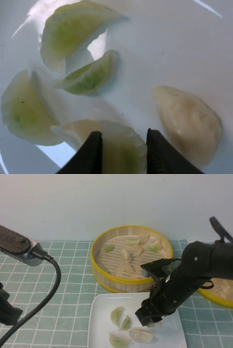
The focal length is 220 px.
(1) How far off is the point at x=178, y=164 from whoever took this picture? (Unit: centimetres)
Solution: 8.1 centimetres
(2) What's the z-distance of the point at x=43, y=13 from the camera? (Unit: centimetres)
Solution: 16.8 centimetres
(3) Measured from the camera, is the point at x=166, y=160 farther than the point at x=121, y=77? (Y/N)
Solution: N
(4) Range to the point at x=183, y=31? (Unit: centimetres)
Solution: 14.1 centimetres
(5) camera to the point at x=99, y=24 distance pls
(Unit: centimetres)
Solution: 15.5 centimetres
(6) Compute the depth of the point at x=47, y=84 in camera coordinates. (Unit: centimetres)
Solution: 17.1 centimetres
